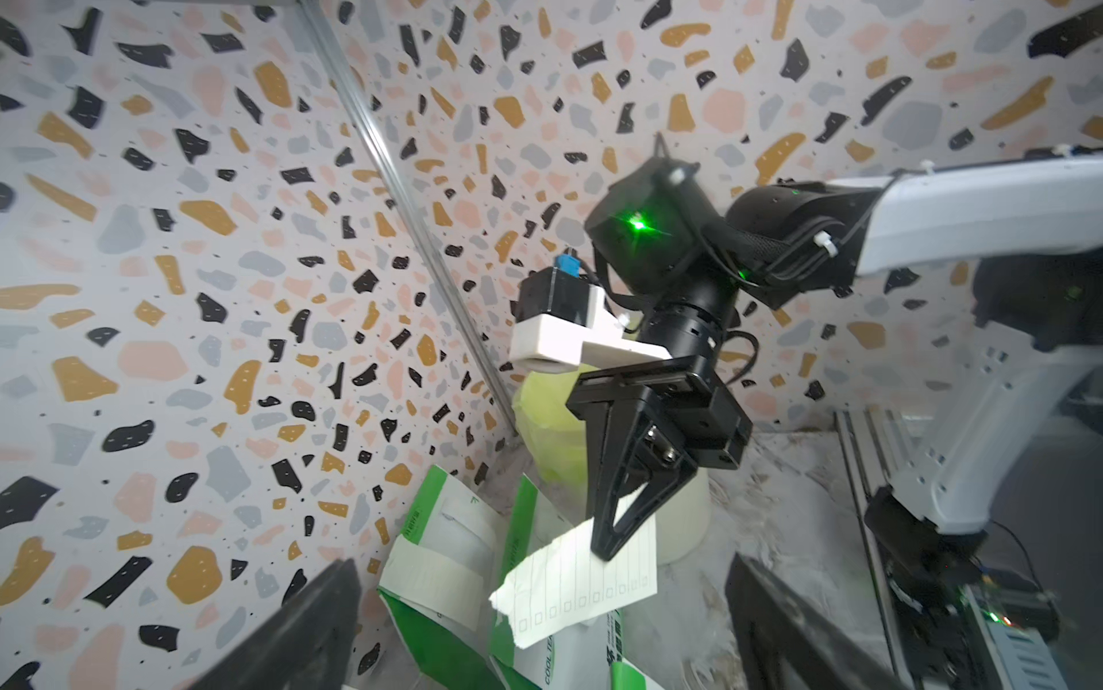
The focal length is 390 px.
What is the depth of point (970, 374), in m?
0.357
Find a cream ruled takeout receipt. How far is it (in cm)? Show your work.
Location: (565, 585)
Endpoints: (496, 609), (655, 542)
Apparent span = sqrt((655 - 496)**2 + (609 - 542)**2) = 173 px
Physical span ~ 10.1 cm
Distance = focal length * physical span / apparent span = 390 * 10.1 / 173 = 22.8 cm
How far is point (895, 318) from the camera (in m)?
0.609
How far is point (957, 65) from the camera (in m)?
0.454
